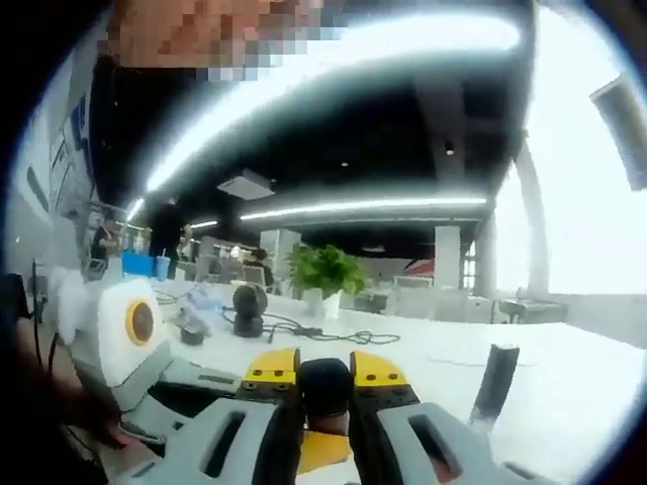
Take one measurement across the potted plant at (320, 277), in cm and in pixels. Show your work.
Actual size ≈ 24.9 cm
Opposite edges: (303, 296), (344, 252)
Apparent size = √((344 - 303)² + (296 - 252)²) = 60 px
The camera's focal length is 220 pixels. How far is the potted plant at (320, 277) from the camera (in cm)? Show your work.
Depth = focal length × actual size / apparent size = 220 × 24.9 / 60 = 91.3 cm
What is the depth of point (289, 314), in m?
0.861
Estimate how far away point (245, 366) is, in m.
0.325
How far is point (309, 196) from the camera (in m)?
4.070
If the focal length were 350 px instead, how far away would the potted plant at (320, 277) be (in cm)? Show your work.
Depth = focal length × actual size / apparent size = 350 × 24.9 / 60 = 145.2 cm
